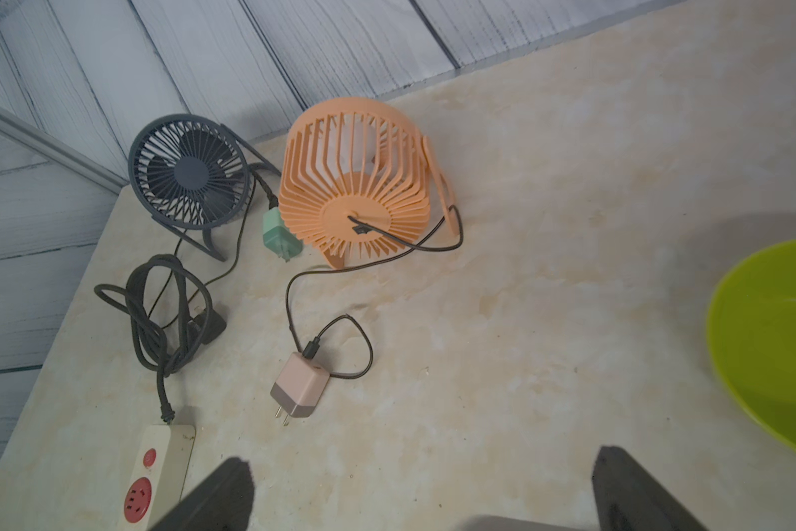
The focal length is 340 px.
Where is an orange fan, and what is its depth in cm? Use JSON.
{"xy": [361, 166], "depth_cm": 24.7}
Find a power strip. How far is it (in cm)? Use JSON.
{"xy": [157, 479], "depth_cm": 33.8}
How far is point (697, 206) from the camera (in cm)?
25.3
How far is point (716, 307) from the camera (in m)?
0.188
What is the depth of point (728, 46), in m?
0.286
